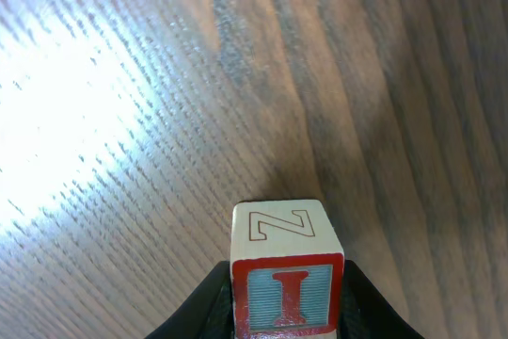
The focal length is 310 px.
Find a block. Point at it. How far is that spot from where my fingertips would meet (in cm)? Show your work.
Where the fingertips would meet: at (280, 277), depth ~ 9.5 cm
Block: at (286, 248), depth ~ 8.1 cm
Ahead = object depth - fingertip depth = 8.1 - 9.5 = -1.4 cm
Right of the fingertips ~ 0.2 cm
Down from the fingertips ~ -1.3 cm
Distance = sqrt(ahead**2 + right**2 + down**2) = sqrt((-1.4)**2 + 0.2**2 + (-1.3)**2) = 1.9 cm
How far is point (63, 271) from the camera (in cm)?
10.8
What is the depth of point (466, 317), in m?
0.14
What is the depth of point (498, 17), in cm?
9.6
